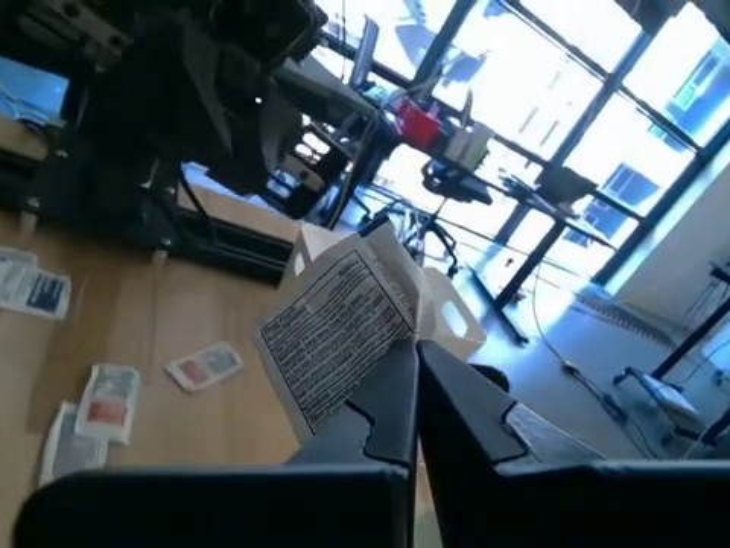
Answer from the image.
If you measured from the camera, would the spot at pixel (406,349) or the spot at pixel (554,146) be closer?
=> spot at pixel (406,349)
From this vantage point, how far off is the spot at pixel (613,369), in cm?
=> 343.4
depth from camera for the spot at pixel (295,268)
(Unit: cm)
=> 49.0
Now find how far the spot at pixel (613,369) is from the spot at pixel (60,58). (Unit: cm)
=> 381.3
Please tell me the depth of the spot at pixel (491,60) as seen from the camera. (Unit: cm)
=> 376.2
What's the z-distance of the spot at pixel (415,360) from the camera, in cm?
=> 9.2
